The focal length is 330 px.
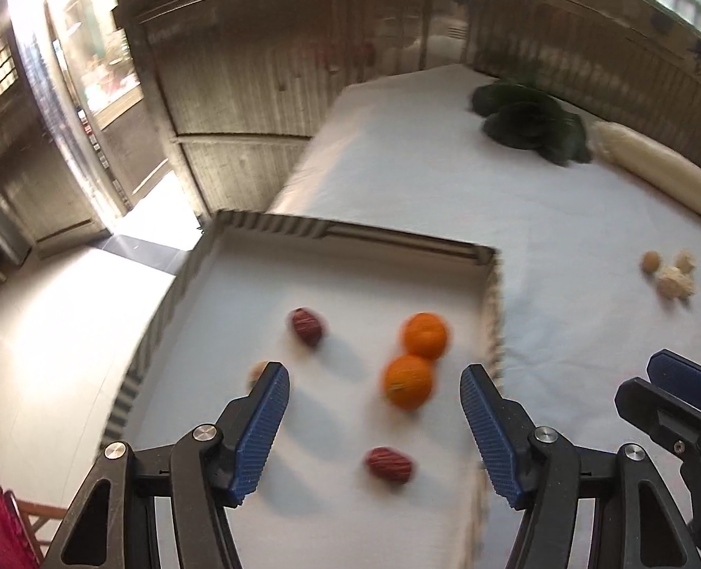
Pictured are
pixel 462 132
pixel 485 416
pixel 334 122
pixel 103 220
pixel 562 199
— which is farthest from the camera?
pixel 103 220

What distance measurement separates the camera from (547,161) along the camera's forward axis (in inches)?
13.20

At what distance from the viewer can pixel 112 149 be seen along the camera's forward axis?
1.309 metres

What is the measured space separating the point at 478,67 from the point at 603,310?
50.3cm

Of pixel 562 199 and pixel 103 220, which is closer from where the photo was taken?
pixel 562 199

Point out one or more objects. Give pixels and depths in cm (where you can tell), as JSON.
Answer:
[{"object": "red chair", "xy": [6, 540]}, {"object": "brown round fruit", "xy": [258, 371]}, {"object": "long white radish", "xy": [659, 174]}, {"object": "striped-rim tray", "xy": [490, 285], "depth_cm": 21.2}]

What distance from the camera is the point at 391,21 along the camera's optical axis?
454mm

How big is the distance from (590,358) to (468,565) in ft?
0.567

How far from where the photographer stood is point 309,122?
2.344 feet

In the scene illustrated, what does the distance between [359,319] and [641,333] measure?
0.819 feet

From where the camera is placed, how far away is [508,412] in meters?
0.081

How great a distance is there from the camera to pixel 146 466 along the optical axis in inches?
2.59

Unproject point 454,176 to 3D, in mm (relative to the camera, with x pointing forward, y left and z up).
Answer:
(315, -106, 113)

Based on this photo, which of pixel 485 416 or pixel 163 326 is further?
pixel 163 326

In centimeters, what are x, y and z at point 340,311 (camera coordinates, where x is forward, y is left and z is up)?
(23.1, 0.7, -1.9)

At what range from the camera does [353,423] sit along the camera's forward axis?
0.609 ft

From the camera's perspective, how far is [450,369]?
0.659ft

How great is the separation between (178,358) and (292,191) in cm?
20.4
